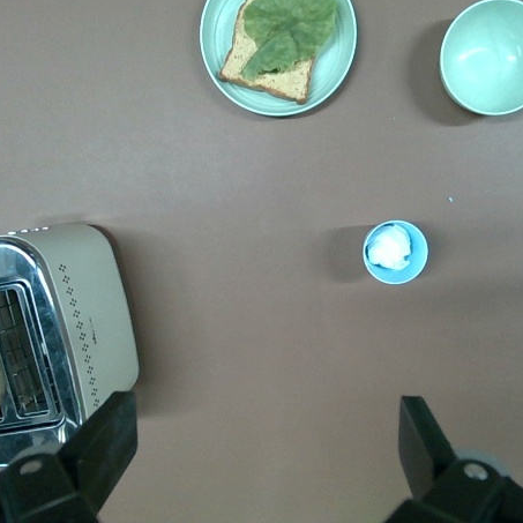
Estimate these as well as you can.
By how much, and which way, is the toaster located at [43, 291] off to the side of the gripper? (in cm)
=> Left: 25.5 centimeters.
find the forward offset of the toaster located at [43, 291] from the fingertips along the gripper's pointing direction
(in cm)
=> 30.0 centimeters.
